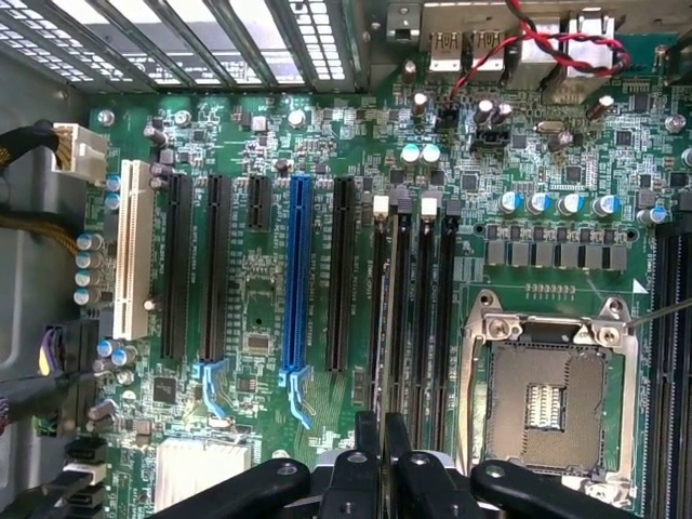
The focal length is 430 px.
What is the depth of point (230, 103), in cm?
21.2
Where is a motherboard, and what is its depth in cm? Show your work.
Position in the image: (314, 260)
Edge pixels: (78, 279), (659, 275)
Size in the image = √((659 - 78)² + (279 - 275)²) = 581 px
Physical size ≈ 27.4 cm
Distance from the camera = focal length × physical size / size in the image = 430 × 27.4 / 581 = 20.3 cm
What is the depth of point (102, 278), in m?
0.217
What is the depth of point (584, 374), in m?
0.190
